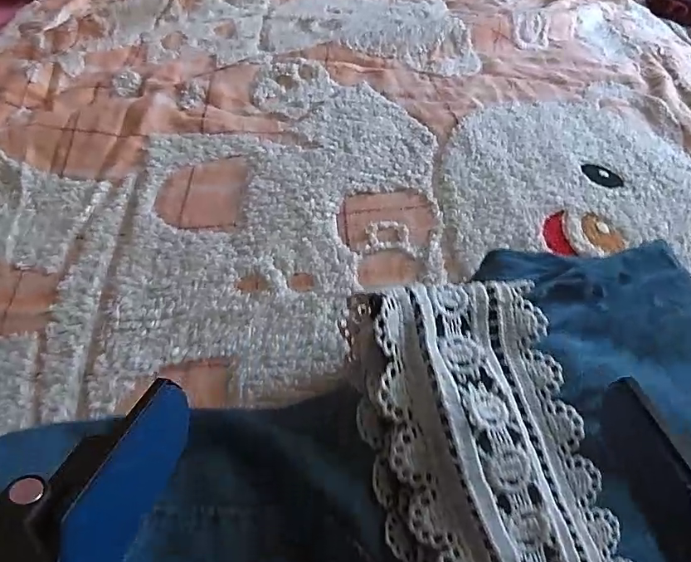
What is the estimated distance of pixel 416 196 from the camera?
0.851ft

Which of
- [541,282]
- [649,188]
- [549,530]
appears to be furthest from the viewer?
[649,188]

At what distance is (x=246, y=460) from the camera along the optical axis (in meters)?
0.15

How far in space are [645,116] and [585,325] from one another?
0.29 metres

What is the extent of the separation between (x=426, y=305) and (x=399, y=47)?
29.0 cm

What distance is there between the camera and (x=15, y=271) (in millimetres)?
208

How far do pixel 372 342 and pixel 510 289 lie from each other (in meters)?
0.06

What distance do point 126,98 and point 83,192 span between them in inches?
3.32

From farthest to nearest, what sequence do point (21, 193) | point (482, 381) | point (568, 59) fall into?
1. point (568, 59)
2. point (21, 193)
3. point (482, 381)

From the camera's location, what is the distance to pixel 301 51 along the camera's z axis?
0.33 meters

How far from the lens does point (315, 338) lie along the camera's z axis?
198 mm

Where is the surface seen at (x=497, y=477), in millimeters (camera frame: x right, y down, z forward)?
(42, 56, 133)

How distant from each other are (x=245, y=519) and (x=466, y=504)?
64 millimetres

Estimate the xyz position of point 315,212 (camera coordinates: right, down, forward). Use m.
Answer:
(-0.014, -0.032, 0.243)

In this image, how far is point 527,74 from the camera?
1.247 feet

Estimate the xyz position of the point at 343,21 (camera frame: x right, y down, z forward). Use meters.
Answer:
(-0.005, -0.230, 0.415)

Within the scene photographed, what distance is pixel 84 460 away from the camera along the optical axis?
0.08 m

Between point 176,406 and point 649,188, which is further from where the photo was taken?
point 649,188

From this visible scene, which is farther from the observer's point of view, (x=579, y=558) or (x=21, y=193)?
(x=21, y=193)

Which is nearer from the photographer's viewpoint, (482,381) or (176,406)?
(176,406)

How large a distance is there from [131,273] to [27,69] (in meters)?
0.24

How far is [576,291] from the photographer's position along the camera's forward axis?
0.598 feet

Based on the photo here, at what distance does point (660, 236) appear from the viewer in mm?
253
